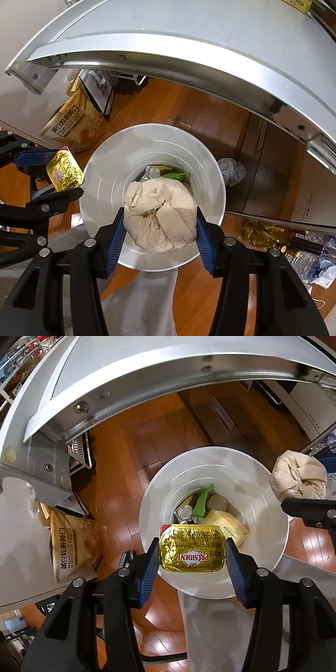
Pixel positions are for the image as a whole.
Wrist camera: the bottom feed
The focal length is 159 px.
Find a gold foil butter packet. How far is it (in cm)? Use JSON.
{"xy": [192, 548], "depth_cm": 11.0}
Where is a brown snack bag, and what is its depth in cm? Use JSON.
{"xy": [72, 545], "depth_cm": 48.1}
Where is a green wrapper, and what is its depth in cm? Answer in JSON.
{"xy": [202, 502], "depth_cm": 41.1}
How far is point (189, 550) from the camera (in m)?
0.11
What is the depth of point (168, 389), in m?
0.07
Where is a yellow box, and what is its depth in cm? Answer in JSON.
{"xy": [226, 523], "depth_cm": 36.8}
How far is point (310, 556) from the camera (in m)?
0.76
